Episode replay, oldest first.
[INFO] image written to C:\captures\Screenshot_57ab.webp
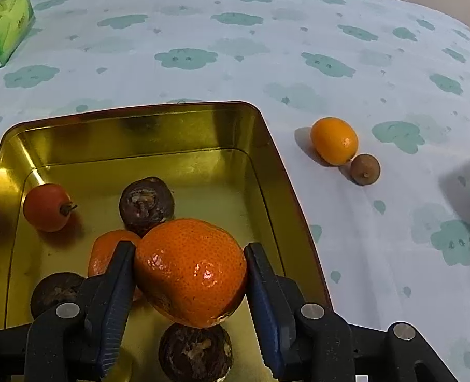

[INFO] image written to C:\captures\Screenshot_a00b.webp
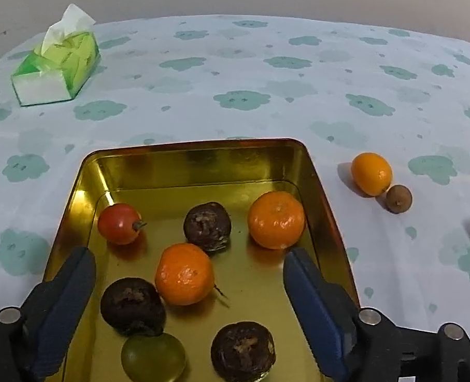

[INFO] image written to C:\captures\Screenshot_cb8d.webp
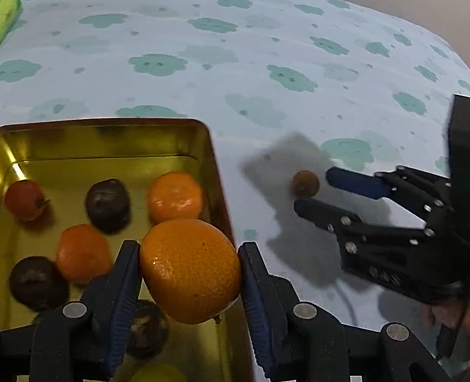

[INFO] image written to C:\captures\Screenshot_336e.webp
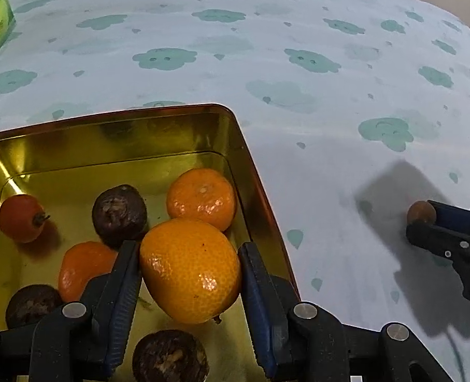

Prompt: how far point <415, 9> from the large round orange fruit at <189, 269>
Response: around 75.2 cm

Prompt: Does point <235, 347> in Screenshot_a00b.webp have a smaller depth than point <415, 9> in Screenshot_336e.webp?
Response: yes

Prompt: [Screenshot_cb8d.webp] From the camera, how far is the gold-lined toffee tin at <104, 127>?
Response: around 22.2 cm

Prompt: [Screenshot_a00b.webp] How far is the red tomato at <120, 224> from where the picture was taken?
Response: around 21.8 cm

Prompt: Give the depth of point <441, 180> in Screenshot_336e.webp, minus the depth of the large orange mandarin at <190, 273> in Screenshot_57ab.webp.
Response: 15.8 cm

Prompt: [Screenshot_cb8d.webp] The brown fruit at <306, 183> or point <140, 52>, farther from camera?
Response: point <140, 52>

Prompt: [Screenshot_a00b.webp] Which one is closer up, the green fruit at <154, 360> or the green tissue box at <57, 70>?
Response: the green fruit

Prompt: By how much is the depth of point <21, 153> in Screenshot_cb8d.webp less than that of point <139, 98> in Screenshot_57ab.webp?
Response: 5.3 cm

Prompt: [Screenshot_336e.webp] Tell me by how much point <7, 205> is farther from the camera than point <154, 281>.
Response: around 5.7 cm

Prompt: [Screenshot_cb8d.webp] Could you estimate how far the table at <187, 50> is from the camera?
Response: around 36.5 cm

